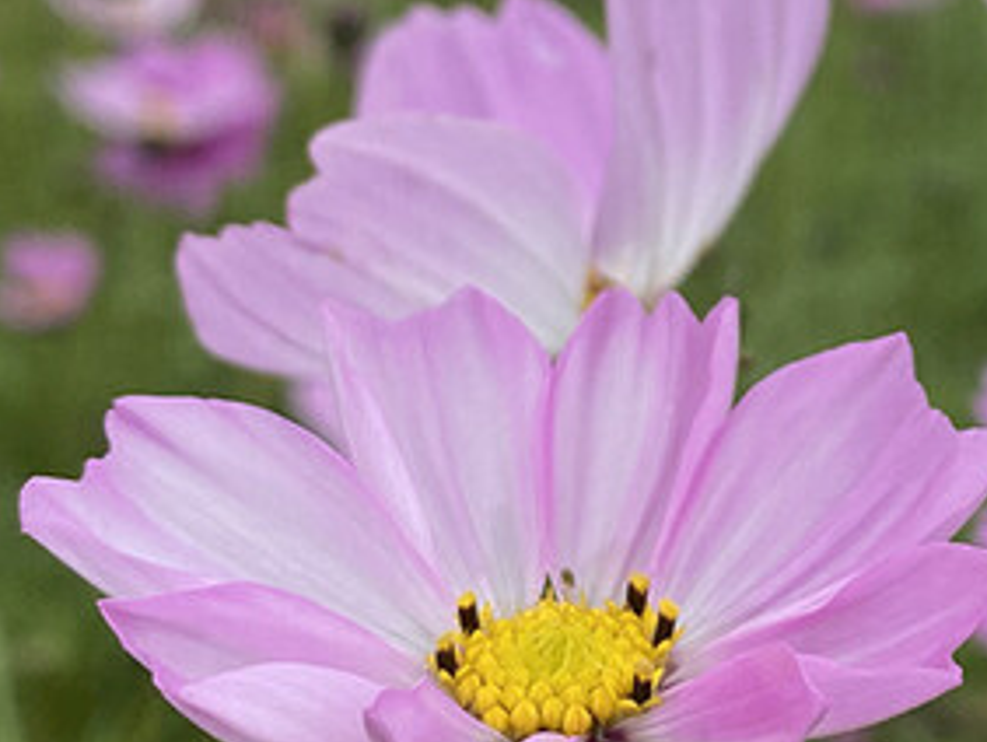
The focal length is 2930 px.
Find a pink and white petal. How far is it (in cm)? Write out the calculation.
Location: (232, 516)
Edge pixels: (33, 481), (428, 565)
Apparent size = √((428 − 33)² + (565 − 481)²) = 404 px
Physical size ≈ 3.0 cm
Depth = focal length × physical size ÷ apparent size = 2930 × 3.0 ÷ 404 = 21.8 cm
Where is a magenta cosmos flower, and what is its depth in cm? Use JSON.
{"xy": [547, 558], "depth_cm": 22.9}
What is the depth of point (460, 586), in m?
0.230
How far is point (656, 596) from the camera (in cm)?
23.1
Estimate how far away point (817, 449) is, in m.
0.218
